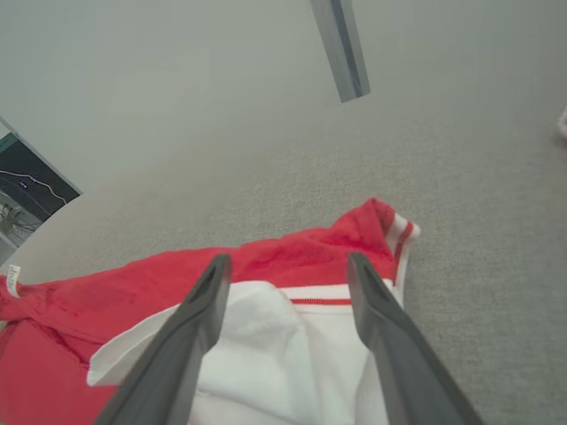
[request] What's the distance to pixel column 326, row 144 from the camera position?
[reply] Roughly 299 mm.
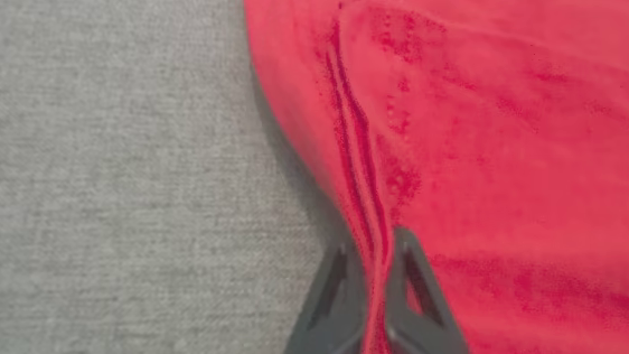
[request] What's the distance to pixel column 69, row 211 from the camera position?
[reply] Roughly 119 mm.
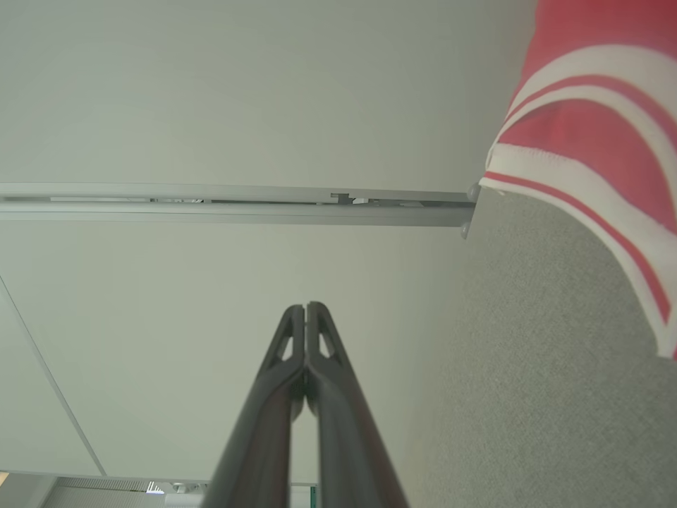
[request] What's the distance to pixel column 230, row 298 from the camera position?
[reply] Roughly 773 mm.
